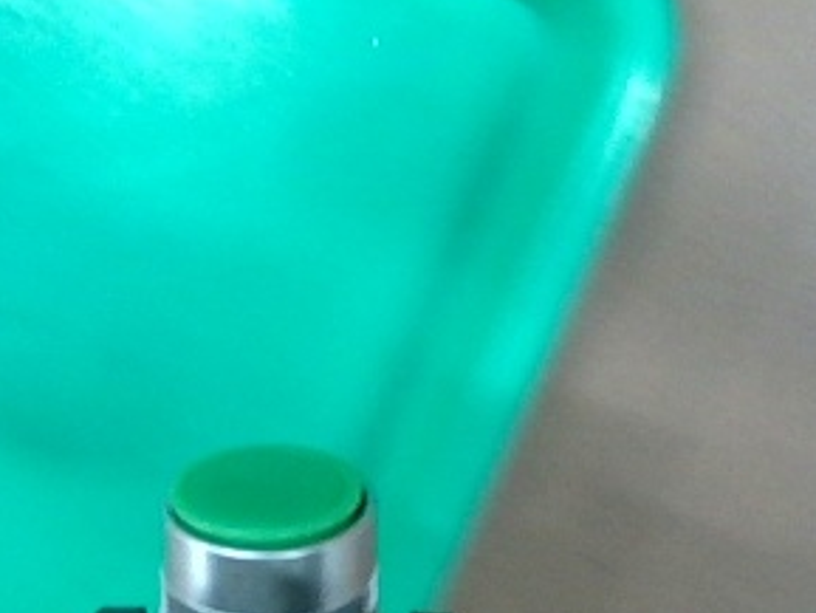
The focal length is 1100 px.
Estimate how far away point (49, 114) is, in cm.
24.0
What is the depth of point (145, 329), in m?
0.251
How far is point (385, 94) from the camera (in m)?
0.232
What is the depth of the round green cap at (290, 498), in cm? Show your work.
True size ≈ 2.5 cm
Opposite edges: (170, 498), (362, 498)
Apparent size = 362 − 170 = 192 px
Distance = focal length × true size ÷ apparent size = 1100 × 2.5 ÷ 192 = 14.3 cm
